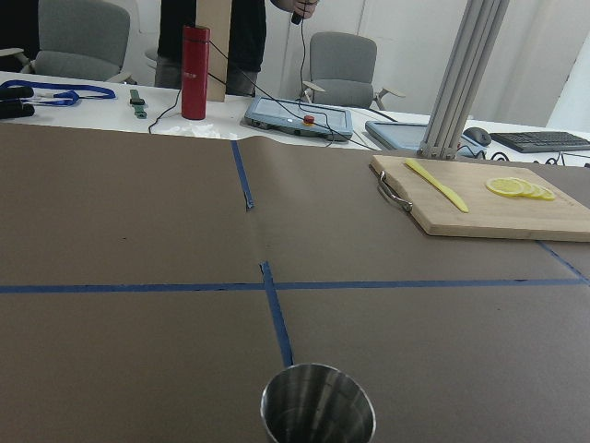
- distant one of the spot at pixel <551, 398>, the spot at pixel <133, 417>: the spot at pixel <551, 398>
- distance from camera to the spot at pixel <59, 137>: 65.1 cm
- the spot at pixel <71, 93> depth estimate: 112.4 cm
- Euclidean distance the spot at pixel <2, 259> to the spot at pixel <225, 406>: 26.1 cm
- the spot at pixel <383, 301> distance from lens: 43.4 cm
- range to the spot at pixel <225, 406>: 30.4 cm
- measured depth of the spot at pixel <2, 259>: 39.8 cm
